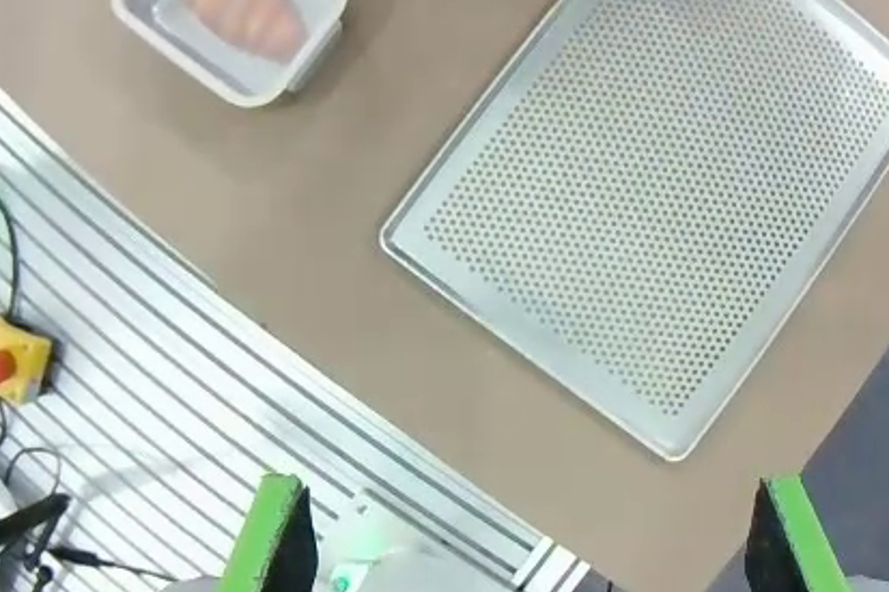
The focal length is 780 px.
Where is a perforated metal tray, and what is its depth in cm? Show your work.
Position in the image: (629, 212)
Edge pixels: (517, 53), (814, 274)
Span in pixels = √((814 − 517)² + (274 − 53)²) = 370 px
Actual span ≈ 30.7 cm
Distance = focal length × actual span / span in pixels = 780 × 30.7 / 370 = 64.7 cm
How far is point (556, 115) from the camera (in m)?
0.623
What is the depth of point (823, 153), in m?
0.627
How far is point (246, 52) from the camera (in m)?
0.613
